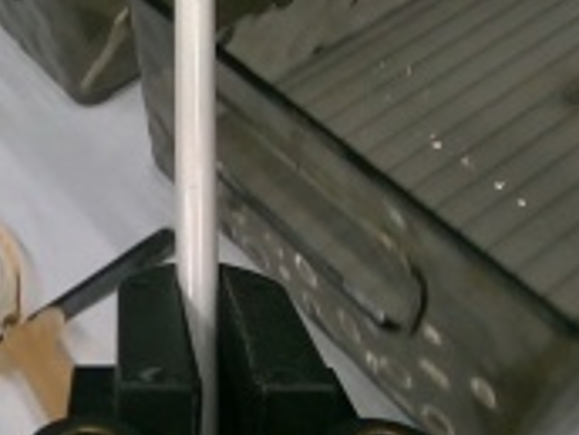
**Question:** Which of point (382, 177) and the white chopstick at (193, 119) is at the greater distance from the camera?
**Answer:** Point (382, 177) is further away.

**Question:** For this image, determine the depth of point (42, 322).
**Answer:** Looks like 20.6 cm.

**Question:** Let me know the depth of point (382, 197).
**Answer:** Close to 15.5 cm.

